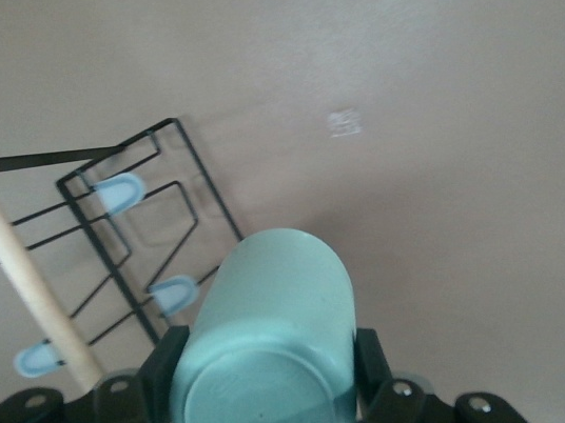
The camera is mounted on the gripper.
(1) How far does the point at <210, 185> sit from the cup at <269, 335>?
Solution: Roughly 27.5 cm.
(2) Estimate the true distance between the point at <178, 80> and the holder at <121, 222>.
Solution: Roughly 14.7 cm.
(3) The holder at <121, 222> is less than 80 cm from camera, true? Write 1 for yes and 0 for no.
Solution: 1
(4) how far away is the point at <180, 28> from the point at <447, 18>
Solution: Roughly 23.1 cm.
